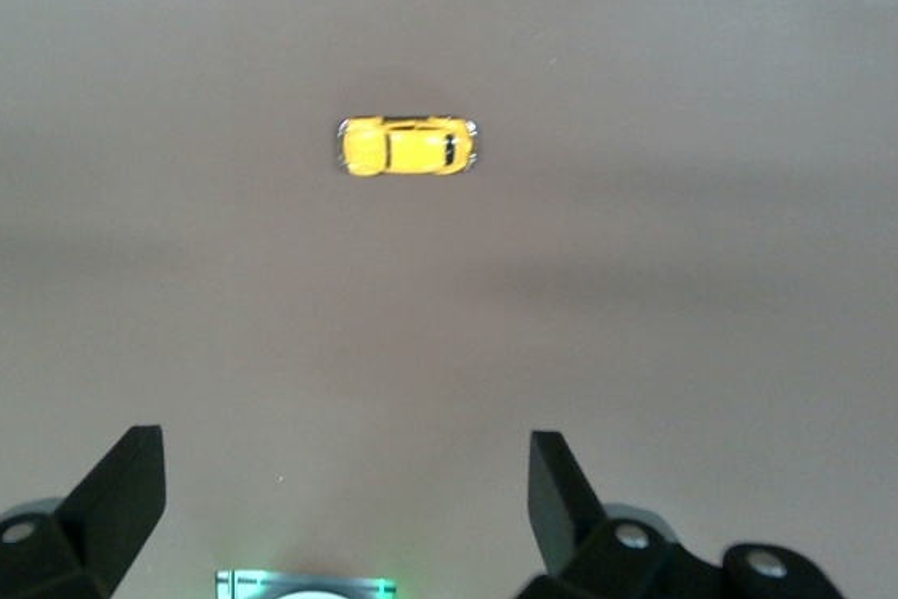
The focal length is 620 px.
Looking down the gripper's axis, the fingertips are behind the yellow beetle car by 34.9 centimetres.
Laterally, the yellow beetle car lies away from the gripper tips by 0.1 centimetres to the right.
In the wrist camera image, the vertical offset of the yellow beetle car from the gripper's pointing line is 7.9 centimetres up.
